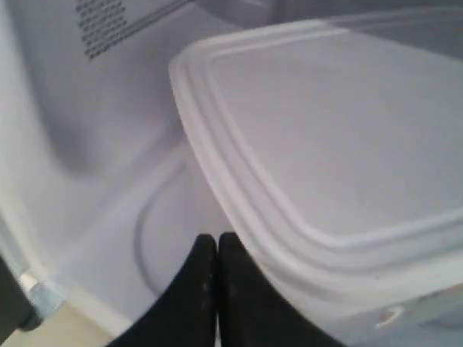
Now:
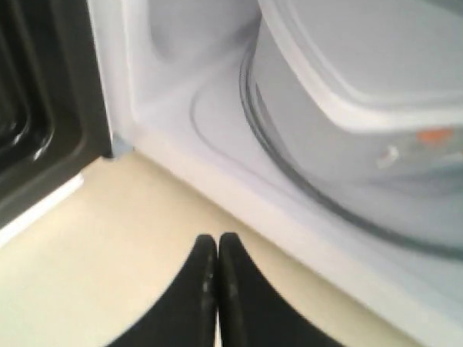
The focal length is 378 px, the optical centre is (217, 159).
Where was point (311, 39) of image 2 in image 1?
[275, 138]
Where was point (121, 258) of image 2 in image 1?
out of view
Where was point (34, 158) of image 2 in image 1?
out of view
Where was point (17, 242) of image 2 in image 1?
out of view
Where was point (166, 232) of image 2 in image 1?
out of view
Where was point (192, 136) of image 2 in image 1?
[136, 284]
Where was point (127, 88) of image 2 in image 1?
[27, 238]
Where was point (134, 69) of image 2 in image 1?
[31, 213]
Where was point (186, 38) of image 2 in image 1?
[115, 140]
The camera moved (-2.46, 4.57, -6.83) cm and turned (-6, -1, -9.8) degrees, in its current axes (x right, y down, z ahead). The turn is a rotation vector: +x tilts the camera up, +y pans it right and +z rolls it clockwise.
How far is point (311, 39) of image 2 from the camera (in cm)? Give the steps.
Same point in image 1: (275, 138)
Lens distortion: small
Corrected for the turn = (275, 138) rotated by (6, 1, 9.8) degrees = (289, 109)
Disparity in y = 109 - 39 = 70 px
Pixels from centre = 109 - 159 = -50 px
Depth = (focal length × move down - pixels from centre × move ahead) / disparity = (378 × 4.57 - (-50) × (-6.83)) / 70 = (1727.46 - 341.5) / 70 = 1385.96 / 70 = 19.8 cm
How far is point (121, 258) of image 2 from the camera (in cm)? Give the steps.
Same point in image 1: out of view, so can't triangulate
Depth ≈ 23.3 cm
